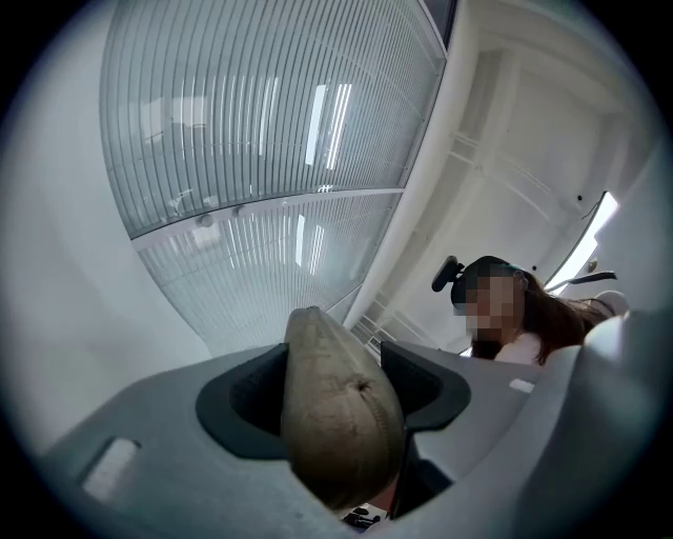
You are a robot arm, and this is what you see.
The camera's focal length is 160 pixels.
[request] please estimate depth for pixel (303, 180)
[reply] 511 mm
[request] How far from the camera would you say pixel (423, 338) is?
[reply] 2822 mm
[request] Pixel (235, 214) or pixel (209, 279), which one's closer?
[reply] Pixel (235, 214)
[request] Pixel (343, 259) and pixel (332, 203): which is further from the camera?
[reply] Pixel (343, 259)
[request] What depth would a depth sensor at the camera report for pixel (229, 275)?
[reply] 502 mm
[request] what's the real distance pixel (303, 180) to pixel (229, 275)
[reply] 423 mm
